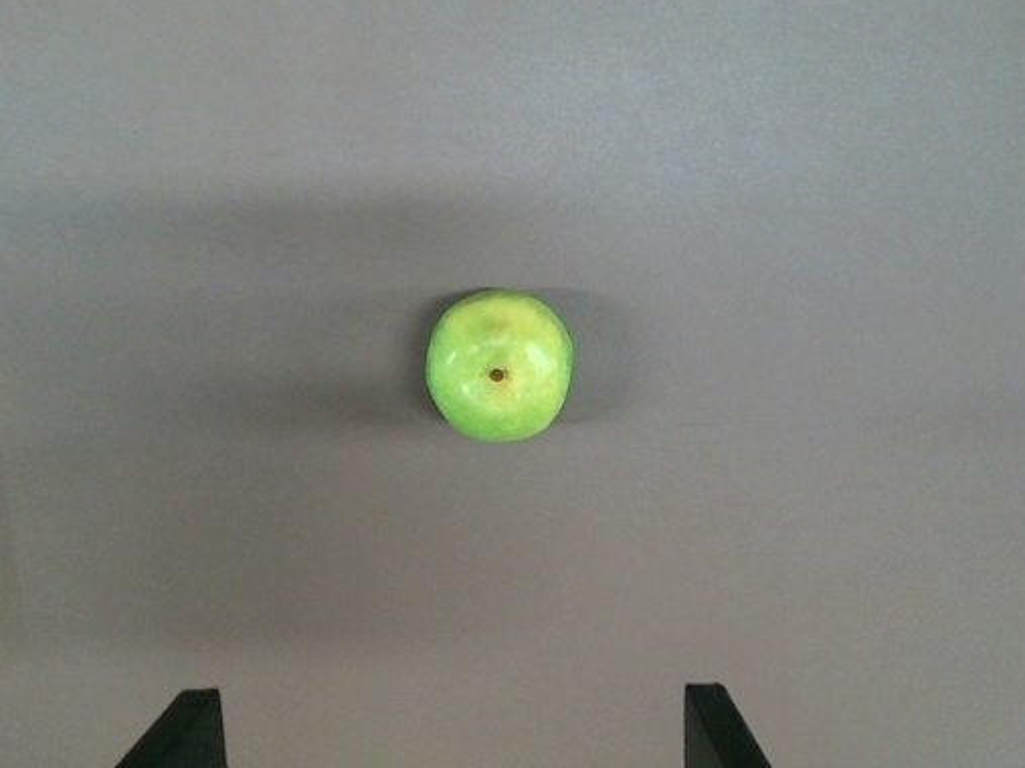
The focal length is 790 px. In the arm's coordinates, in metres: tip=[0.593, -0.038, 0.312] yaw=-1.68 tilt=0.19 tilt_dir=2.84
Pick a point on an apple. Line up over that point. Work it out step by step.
Apple: pixel (498, 362)
Going straight down, the gripper lands at: (497, 389)
Gap right in the picture: about 0.001 m
Gap up in the picture: about 0.013 m
Picture right, in the arm's axes = (cos(yaw), sin(yaw)) = (cos(-1.68), sin(-1.68)) = (-0.109, -0.994)
Picture up, in the arm's axes = (-sin(yaw), cos(yaw)) = (0.994, -0.109)
Move = gap right * picture right + gap up * picture up = 0.001 * (-0.109, -0.994) + 0.013 * (0.994, -0.109) = (0.013, -0.002) m
New position = tip + move = (0.593, -0.038) + (0.013, -0.002) = (0.606, -0.040) m
Distance to move = sqrt(0.013^2 + (-0.002)^2) = 0.013 m
Lined up before moving (within 0.02 m)? 0.013 < 0.02, so yes
